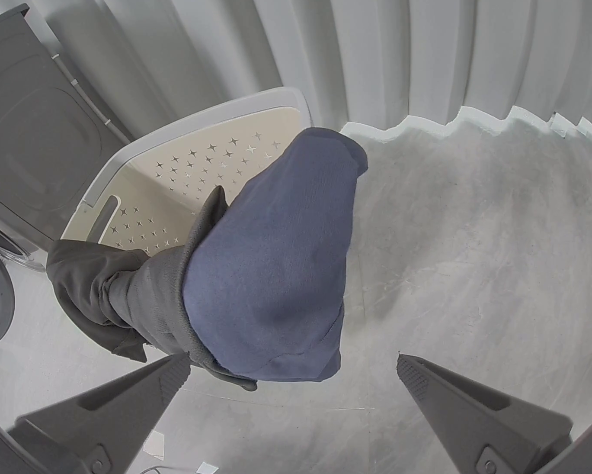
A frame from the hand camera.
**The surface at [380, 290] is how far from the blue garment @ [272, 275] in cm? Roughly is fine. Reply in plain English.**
I get 39 centimetres.

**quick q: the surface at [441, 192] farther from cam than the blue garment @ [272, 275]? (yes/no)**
Yes

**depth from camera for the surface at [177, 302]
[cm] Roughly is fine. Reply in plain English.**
Roughly 11 centimetres from the viewpoint.

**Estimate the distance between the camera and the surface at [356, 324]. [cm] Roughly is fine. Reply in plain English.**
It's 41 centimetres away.

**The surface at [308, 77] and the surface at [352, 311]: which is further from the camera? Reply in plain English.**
The surface at [308, 77], it's more distant.

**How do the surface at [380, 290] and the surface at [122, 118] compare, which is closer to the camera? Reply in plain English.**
That would be the surface at [380, 290].

